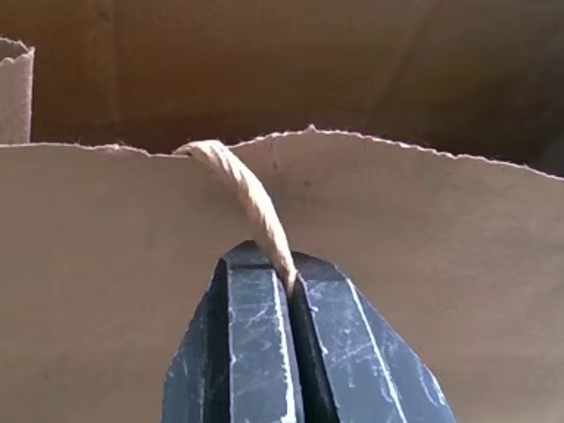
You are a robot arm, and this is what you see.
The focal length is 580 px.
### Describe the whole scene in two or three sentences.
A dark, scuffed gripper reaches up from the bottom of the view and holds a twisted, tan paper cord. The cord hangs over the rough edge of a brown paper wall that looks like part of a bag. Behind that edge is a darker brown, shadowed interior.

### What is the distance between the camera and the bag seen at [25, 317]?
10.8 centimeters.

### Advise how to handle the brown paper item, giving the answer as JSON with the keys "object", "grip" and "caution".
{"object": "brown paper item", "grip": "hold the twisted cord firmly between the fingers and lift slowly", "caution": "avoid sudden pulls, since the paper could tear at its rough edge"}

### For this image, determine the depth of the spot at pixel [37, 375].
12.1 centimeters.

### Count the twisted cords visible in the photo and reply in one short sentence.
There is one twisted cord.

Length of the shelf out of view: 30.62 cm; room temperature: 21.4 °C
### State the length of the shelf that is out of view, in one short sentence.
The shelf is 30.62 cm long.

